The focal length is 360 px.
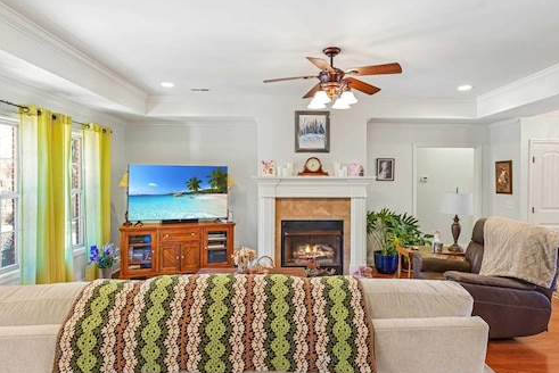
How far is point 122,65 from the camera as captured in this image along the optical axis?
11.9ft

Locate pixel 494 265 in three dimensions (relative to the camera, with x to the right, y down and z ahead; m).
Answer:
(1.93, 0.71, 3.14)

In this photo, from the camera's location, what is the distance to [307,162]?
198 inches

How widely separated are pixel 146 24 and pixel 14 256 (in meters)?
2.58

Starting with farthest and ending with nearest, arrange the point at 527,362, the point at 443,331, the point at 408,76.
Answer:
the point at 408,76, the point at 527,362, the point at 443,331

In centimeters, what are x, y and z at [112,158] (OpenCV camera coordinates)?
(-249, -42, 537)

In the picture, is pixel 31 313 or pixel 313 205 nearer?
pixel 31 313

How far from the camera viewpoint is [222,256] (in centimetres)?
512

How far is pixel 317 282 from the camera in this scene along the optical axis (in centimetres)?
142

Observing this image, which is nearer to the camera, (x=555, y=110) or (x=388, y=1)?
(x=388, y=1)

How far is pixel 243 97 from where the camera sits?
494cm

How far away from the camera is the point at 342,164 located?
5.06 metres

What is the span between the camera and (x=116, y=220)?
220 inches

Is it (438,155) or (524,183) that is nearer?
(524,183)

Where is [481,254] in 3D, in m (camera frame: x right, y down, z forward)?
(2.04, 0.68, 3.53)

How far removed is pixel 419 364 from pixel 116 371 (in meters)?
1.10

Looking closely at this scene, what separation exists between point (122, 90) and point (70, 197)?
1375mm

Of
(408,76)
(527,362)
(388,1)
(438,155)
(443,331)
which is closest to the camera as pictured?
(443,331)

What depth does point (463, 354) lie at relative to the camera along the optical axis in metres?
1.32

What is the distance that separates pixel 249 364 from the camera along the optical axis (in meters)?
1.29

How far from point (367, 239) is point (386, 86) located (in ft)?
7.75

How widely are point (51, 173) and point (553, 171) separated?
622 centimetres

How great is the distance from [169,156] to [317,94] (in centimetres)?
354
